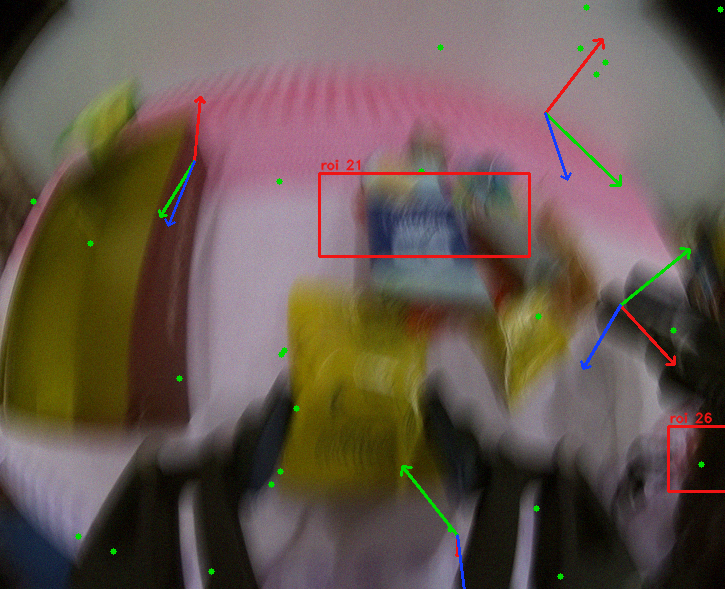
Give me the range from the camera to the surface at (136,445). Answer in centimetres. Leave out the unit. 11.0
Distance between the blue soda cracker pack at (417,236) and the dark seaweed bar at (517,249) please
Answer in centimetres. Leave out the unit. 5.5
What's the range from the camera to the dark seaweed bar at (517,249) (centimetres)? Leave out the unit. 12.7
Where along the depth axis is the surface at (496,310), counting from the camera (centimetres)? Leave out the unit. 14.2
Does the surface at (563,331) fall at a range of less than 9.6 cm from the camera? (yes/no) no
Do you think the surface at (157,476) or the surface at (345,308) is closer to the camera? surface at (157,476)
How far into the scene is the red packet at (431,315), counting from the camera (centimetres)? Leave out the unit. 13.3
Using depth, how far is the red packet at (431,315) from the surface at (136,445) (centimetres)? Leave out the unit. 18.2
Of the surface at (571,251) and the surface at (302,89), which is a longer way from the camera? surface at (302,89)
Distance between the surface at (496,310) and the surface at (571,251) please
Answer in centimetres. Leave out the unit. 8.0
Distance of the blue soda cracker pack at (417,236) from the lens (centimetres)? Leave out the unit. 13.1
